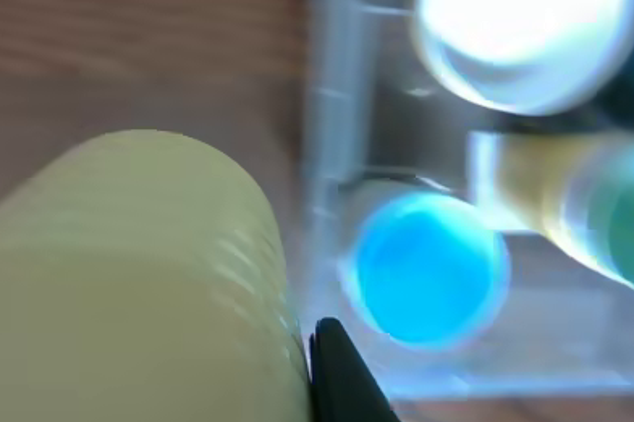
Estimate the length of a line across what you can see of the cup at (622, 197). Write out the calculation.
True size ≈ 7.4 cm
Endpoints: (615, 278), (629, 134)
Size in pixels = √((629 − 615)² + (278 − 134)²) = 145 px
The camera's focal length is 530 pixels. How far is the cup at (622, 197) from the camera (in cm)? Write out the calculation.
Depth = focal length × true size ÷ size in pixels = 530 × 7.4 ÷ 145 = 27.0 cm
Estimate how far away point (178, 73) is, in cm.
33.8
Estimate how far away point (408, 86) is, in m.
0.35
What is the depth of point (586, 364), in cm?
40.2
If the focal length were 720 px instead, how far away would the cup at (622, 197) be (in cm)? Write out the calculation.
Depth = focal length × true size ÷ size in pixels = 720 × 7.4 ÷ 145 = 36.7 cm
